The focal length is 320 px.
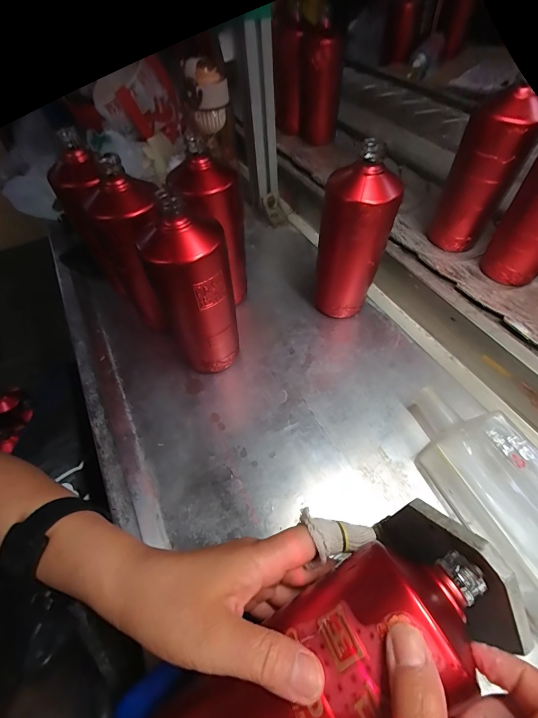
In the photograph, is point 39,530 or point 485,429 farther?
point 485,429

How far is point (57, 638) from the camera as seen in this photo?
8.85 inches

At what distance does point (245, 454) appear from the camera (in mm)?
362

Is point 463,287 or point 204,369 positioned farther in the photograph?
point 463,287

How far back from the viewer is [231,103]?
532 millimetres

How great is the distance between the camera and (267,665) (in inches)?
6.22

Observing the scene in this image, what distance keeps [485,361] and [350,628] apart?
0.38 meters

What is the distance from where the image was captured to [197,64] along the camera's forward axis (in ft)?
1.67

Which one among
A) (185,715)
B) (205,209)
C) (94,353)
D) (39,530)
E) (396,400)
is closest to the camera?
(185,715)

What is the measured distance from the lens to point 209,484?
0.34 m

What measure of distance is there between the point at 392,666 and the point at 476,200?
53.9cm

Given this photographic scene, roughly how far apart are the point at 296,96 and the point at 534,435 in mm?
908

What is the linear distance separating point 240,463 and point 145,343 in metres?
0.25

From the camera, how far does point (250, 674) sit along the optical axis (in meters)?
0.16

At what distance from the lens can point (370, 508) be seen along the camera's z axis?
326 millimetres

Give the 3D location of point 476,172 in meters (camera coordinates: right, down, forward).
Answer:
(0.285, -0.256, 0.444)

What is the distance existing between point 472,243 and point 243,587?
1.867 feet

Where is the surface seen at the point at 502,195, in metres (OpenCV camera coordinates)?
(0.328, -0.230, 0.455)

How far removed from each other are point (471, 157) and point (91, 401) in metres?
0.59

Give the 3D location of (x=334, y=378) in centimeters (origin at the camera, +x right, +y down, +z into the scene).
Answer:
(8.6, 2.6, 42.4)

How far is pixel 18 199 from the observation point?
0.67m

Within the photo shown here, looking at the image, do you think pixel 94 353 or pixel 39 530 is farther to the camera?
pixel 94 353

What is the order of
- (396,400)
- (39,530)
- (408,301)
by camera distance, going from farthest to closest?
(408,301)
(396,400)
(39,530)
